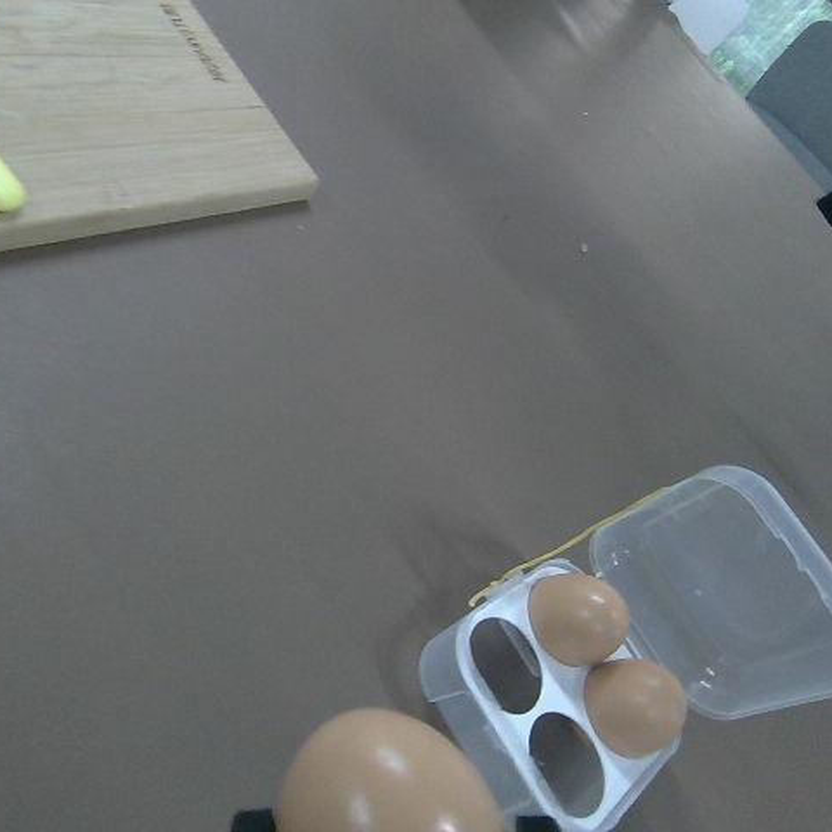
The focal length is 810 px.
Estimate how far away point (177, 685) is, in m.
0.305
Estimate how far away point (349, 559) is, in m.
0.378
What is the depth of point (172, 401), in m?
0.375
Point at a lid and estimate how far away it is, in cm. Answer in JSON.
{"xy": [806, 628], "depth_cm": 33.3}
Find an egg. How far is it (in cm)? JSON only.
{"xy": [375, 770], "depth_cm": 14.8}
